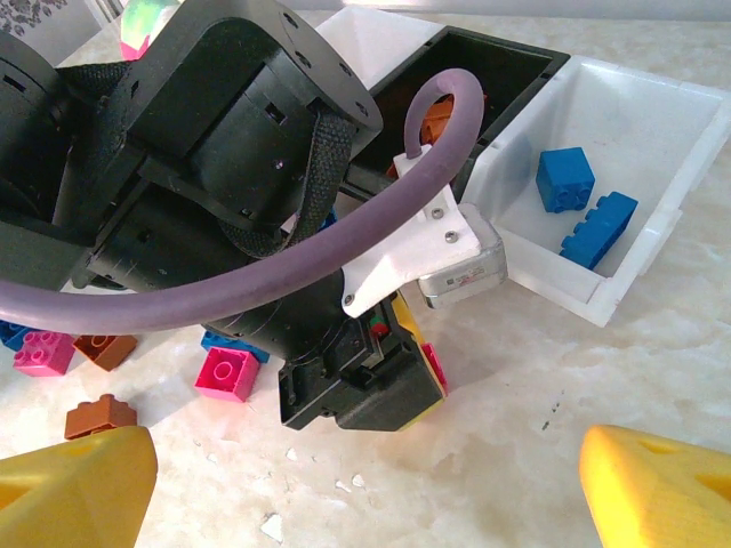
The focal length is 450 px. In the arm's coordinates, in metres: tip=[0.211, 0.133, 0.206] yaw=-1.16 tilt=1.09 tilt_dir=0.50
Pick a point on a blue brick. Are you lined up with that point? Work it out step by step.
Blue brick: at (11, 333)
Where the gripper would land if it went straight down: (429, 545)
Gap right in the picture: about -0.332 m
Gap up in the picture: about 0.158 m
Picture right, in the arm's axes = (cos(yaw), sin(yaw)) = (cos(-1.16), sin(-1.16)) = (0.399, -0.917)
Picture up, in the arm's axes = (-sin(yaw), cos(yaw)) = (0.917, 0.399)
Move = gap right * picture right + gap up * picture up = -0.332 * (0.399, -0.917) + 0.158 * (0.917, 0.399) = (0.012, 0.367) m
New position = tip + move = (0.211, 0.133) + (0.012, 0.367) = (0.223, 0.500) m
Distance to move = sqrt(0.012^2 + 0.367^2) = 0.367 m
Lined up (within 0.02 m)? 0.367 >= 0.02, so no
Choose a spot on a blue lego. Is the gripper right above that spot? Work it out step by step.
Blue lego: at (585, 248)
Where the gripper would land if it went straight down: (429, 545)
Gap right in the picture: about 0.123 m
Gap up in the picture: about 0.168 m
Picture right, in the arm's axes = (cos(yaw), sin(yaw)) = (cos(-1.16), sin(-1.16)) = (0.399, -0.917)
Picture up, in the arm's axes = (-sin(yaw), cos(yaw)) = (0.917, 0.399)
Move = gap right * picture right + gap up * picture up = 0.123 * (0.399, -0.917) + 0.168 * (0.917, 0.399) = (0.203, -0.046) m
New position = tip + move = (0.211, 0.133) + (0.203, -0.046) = (0.414, 0.087) m
Distance to move = sqrt(0.203^2 + (-0.046)^2) = 0.208 m
Lined up (within 0.02 m)? 0.208 >= 0.02, so no
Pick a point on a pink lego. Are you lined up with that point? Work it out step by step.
Pink lego: at (47, 353)
Where the gripper would land if it went straight down: (429, 545)
Gap right in the picture: about -0.284 m
Gap up in the picture: about 0.134 m
Picture right, in the arm's axes = (cos(yaw), sin(yaw)) = (cos(-1.16), sin(-1.16)) = (0.399, -0.917)
Picture up, in the arm's axes = (-sin(yaw), cos(yaw)) = (0.917, 0.399)
Move = gap right * picture right + gap up * picture up = -0.284 * (0.399, -0.917) + 0.134 * (0.917, 0.399) = (0.010, 0.314) m
New position = tip + move = (0.211, 0.133) + (0.010, 0.314) = (0.221, 0.447) m
Distance to move = sqrt(0.010^2 + 0.314^2) = 0.314 m
Lined up (within 0.02 m)? 0.314 >= 0.02, so no
